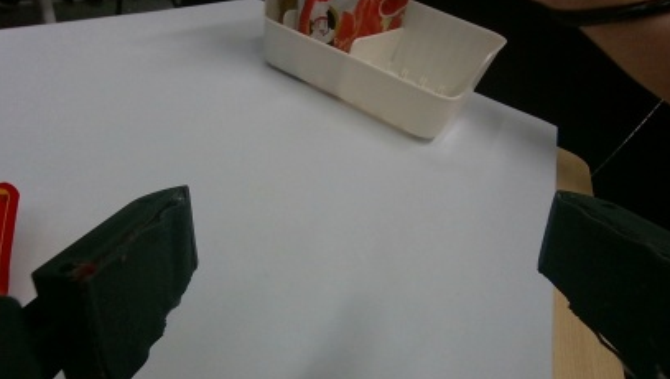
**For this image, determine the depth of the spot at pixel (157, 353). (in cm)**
15.1

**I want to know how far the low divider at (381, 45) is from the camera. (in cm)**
39.7

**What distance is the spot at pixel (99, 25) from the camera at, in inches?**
14.7

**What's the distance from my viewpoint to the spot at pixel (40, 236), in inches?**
7.0

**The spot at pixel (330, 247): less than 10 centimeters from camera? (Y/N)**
N.

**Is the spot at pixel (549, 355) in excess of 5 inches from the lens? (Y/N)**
Y.

